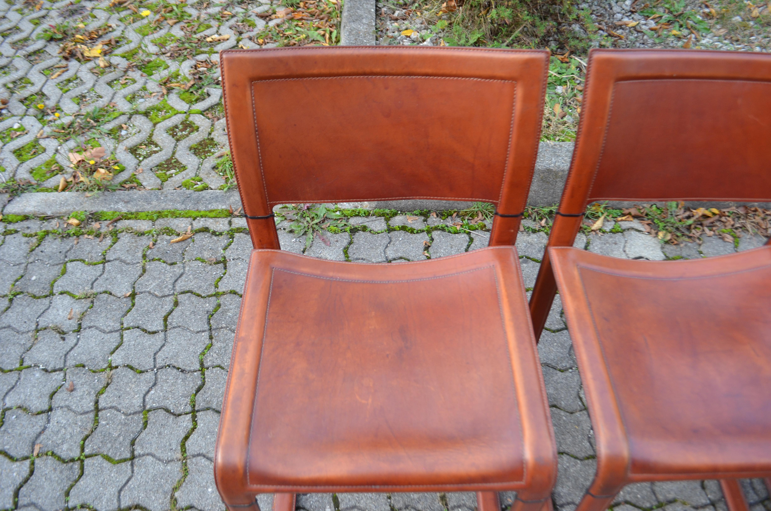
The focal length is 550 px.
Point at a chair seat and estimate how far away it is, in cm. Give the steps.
Pixel: (384, 377)
Opposite edges: (229, 381), (541, 377)
Span in the image = √((541 − 229)² + (381 − 377)²) = 312 px
Physical span ≈ 41.5 cm
Distance from the camera = focal length × physical span / span in the image = 550 × 41.5 / 312 = 73.2 cm
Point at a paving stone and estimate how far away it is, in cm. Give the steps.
Pixel: (114, 434)
Opposite edges: (86, 455), (141, 414)
Span in the image = √((141 − 86)² + (455 − 414)²) = 69 px
Physical span ≈ 13.5 cm
Distance from the camera = focal length × physical span / span in the image = 550 × 13.5 / 69 = 107.6 cm
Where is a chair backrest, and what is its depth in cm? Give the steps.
Pixel: (382, 127)
Opposite edges: (227, 127), (540, 125)
Span in the image = √((540 − 227)² + (127 − 125)²) = 313 px
Physical span ≈ 44.2 cm
Distance from the camera = focal length × physical span / span in the image = 550 × 44.2 / 313 = 77.7 cm
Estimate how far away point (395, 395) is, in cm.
72.7
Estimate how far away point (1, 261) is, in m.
1.393
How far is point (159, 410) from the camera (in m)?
1.126
